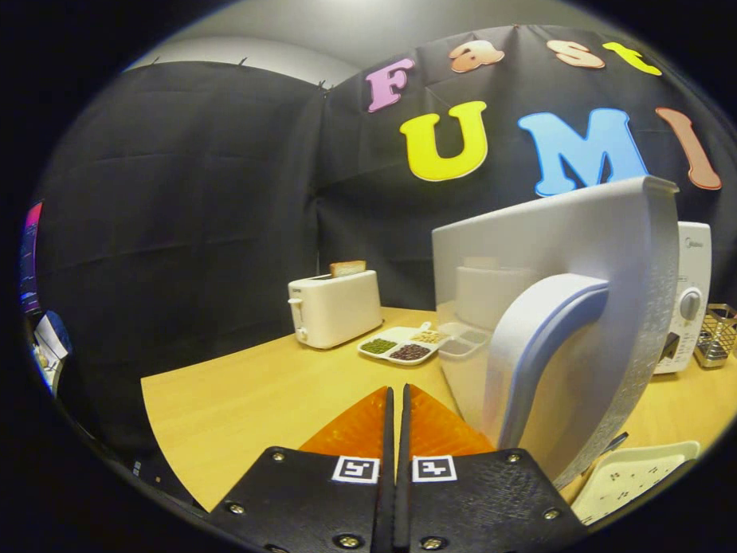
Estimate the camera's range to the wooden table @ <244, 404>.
Around 33.4 centimeters.
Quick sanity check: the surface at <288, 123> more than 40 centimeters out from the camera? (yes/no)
Yes.
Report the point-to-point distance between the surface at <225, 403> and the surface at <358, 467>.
Around 39.4 centimeters.
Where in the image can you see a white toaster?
<335, 307>
